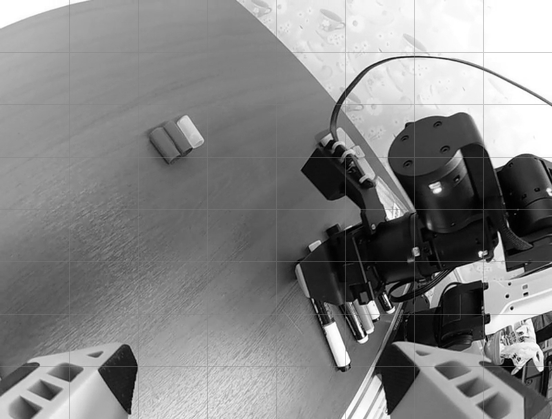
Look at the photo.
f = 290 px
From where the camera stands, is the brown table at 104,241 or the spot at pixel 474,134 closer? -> spot at pixel 474,134
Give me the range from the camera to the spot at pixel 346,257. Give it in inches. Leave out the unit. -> 9.4
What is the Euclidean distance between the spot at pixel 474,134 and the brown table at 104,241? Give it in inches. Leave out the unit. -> 11.2
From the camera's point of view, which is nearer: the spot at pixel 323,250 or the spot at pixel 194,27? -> spot at pixel 323,250
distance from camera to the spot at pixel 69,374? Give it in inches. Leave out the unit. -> 2.5
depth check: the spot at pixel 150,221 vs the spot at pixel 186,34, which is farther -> spot at pixel 186,34
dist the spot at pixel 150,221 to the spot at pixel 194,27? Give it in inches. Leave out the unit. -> 13.8
